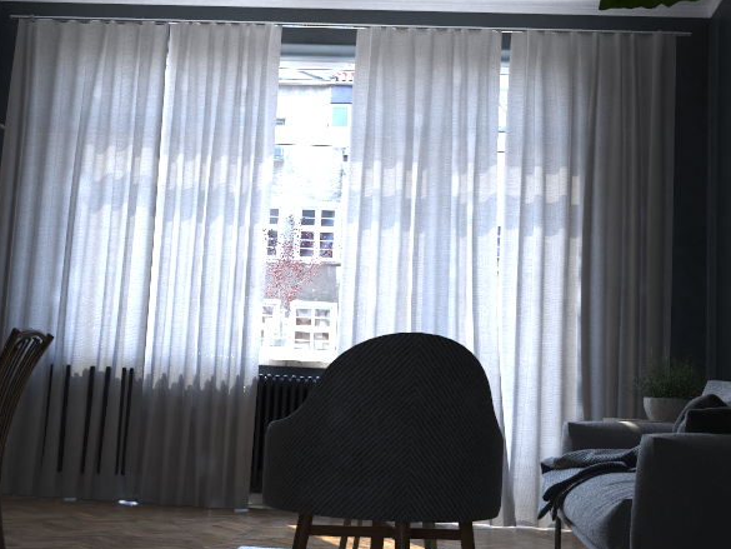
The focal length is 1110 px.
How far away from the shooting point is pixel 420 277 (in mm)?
6168

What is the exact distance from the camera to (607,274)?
6.12 metres

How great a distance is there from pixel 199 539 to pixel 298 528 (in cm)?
213

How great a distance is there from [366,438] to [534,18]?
4372mm

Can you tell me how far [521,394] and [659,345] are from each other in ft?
2.60

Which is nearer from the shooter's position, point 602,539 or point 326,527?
point 326,527

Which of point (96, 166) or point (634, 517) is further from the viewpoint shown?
point (96, 166)

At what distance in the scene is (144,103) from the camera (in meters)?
6.44

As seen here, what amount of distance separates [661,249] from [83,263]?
327cm

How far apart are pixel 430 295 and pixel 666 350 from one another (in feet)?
4.35

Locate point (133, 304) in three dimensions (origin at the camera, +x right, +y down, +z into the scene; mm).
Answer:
(-1332, 170, 6368)

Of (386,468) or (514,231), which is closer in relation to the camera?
(386,468)

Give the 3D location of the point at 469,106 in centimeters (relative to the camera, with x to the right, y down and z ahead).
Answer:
(60, -96, 632)

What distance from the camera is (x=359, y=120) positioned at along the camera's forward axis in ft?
20.8

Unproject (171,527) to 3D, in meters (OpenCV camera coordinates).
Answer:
(-0.91, 1.18, 5.24)

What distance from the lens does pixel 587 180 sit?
616 centimetres

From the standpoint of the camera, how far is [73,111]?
6523mm

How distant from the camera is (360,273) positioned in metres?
6.20

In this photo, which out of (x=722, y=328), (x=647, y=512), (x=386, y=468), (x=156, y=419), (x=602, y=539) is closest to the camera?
(x=386, y=468)

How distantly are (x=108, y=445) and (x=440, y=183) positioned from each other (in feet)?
7.77

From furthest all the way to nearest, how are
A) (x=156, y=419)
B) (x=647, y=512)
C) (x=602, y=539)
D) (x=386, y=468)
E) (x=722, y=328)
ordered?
(x=156, y=419)
(x=722, y=328)
(x=602, y=539)
(x=647, y=512)
(x=386, y=468)

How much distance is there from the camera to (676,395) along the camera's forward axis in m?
5.23

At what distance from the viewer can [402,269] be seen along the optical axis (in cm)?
618
